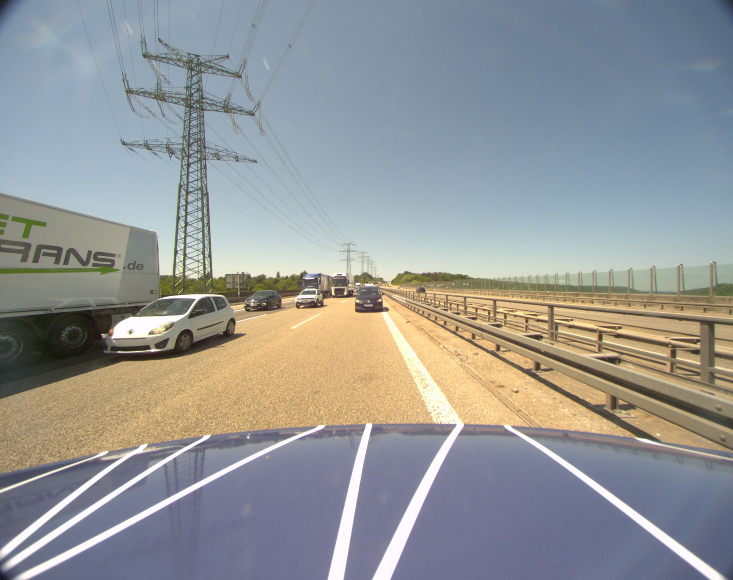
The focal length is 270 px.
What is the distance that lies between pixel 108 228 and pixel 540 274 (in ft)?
148

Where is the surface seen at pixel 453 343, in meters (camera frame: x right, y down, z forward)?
(2.34, 1.45, 7.27)

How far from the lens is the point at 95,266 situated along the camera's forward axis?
24.3 feet

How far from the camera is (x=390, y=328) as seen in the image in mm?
10561

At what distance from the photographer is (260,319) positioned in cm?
1545

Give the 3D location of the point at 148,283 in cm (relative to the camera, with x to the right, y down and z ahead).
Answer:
(-731, -21, 910)

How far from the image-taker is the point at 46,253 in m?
6.25

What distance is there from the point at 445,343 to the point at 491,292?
49.1 metres

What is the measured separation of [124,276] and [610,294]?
36.9m

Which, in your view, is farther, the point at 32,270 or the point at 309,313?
the point at 309,313

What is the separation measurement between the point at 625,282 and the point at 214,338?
33987mm

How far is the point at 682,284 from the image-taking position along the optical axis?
20.9 m

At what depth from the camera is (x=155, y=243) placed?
373 inches

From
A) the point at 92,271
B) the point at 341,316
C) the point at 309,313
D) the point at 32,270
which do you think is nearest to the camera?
the point at 32,270

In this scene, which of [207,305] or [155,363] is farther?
[207,305]

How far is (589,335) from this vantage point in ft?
18.8

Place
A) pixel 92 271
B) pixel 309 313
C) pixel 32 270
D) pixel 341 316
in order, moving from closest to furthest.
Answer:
1. pixel 32 270
2. pixel 92 271
3. pixel 341 316
4. pixel 309 313

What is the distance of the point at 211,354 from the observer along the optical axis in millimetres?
7215

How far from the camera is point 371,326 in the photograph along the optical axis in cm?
1153

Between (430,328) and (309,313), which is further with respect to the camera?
(309,313)

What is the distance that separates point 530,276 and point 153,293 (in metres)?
45.3

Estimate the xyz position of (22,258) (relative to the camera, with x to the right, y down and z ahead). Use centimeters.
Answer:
(-732, -66, 581)

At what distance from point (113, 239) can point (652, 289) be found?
35215 mm
